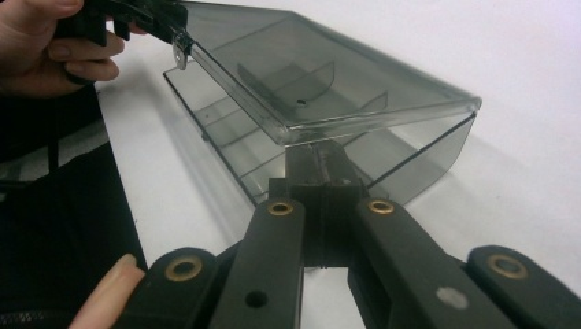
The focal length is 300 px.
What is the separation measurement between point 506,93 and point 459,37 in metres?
0.090

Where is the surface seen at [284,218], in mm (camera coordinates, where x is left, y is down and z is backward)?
(1, 13, -70)

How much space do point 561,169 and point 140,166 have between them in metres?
0.277

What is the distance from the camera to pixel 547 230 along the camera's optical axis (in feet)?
0.495

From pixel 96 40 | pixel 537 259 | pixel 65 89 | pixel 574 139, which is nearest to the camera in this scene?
pixel 537 259

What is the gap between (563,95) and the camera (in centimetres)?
21.2

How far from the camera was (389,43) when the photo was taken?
29.1 cm

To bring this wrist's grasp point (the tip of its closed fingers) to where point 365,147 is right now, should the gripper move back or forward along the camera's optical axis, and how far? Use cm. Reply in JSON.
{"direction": "forward", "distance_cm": 9.2}

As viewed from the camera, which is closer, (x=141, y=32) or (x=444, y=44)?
(x=141, y=32)

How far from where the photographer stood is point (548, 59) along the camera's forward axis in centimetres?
24.1

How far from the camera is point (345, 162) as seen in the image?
0.300ft

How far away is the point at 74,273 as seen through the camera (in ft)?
0.832

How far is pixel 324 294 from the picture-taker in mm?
146

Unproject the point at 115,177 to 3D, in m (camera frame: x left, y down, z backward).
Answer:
(0.186, 0.014, -0.316)

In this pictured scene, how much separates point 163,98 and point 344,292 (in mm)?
238

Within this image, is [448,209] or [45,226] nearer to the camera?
[448,209]

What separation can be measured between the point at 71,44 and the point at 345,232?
0.274 meters

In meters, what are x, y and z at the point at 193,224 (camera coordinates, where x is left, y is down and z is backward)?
(0.060, 0.037, -0.185)

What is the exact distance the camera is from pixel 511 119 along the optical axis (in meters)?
0.203

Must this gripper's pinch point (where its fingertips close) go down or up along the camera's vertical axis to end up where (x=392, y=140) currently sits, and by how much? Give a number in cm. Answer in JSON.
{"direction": "up", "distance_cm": 2.3}

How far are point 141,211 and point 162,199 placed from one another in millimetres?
15

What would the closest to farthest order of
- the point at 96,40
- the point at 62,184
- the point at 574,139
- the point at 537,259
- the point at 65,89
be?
the point at 537,259 < the point at 574,139 < the point at 96,40 < the point at 65,89 < the point at 62,184

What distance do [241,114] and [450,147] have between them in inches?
6.03

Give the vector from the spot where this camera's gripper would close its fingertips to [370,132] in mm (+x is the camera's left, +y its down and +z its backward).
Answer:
(-49, -29, -100)

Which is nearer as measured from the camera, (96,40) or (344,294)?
(344,294)

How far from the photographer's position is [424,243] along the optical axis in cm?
6.0

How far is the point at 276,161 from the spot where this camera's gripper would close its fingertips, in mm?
97
